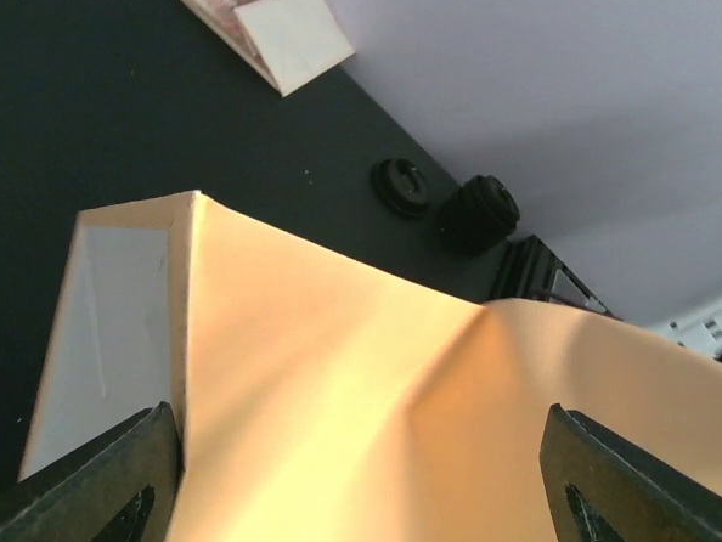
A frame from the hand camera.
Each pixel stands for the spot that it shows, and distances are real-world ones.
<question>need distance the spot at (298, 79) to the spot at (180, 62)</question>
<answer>150mm</answer>
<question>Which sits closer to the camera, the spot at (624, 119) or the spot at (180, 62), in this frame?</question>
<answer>the spot at (180, 62)</answer>
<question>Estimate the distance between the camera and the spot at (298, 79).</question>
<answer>600mm</answer>
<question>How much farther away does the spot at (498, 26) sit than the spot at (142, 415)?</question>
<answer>526mm</answer>
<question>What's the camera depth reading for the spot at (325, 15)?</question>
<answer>683mm</answer>
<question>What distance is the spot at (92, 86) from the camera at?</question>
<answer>428mm</answer>
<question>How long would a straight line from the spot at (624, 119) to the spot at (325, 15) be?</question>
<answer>433mm</answer>
